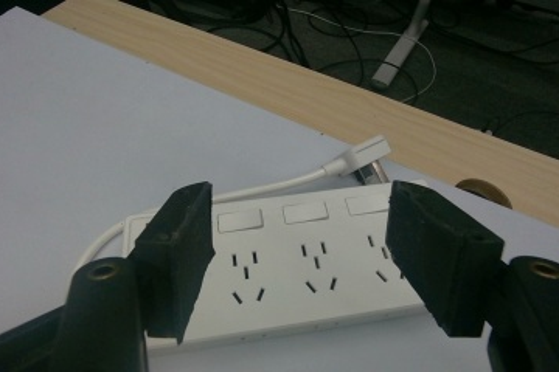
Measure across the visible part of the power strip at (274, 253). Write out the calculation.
Real size ≈ 8.7 cm
Opposite edges: (266, 198), (286, 333)
Size in pixels = √((286 − 266)² + (333 − 198)²) = 136 px
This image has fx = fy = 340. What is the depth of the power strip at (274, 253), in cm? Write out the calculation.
Distance from the camera = focal length × real size ÷ size in pixels = 340 × 8.7 ÷ 136 = 21.7 cm
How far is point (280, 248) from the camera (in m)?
0.21
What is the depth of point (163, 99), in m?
0.32
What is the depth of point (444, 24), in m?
1.53
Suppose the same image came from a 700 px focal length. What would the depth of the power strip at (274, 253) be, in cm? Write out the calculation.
Distance from the camera = focal length × real size ÷ size in pixels = 700 × 8.7 ÷ 136 = 44.8 cm
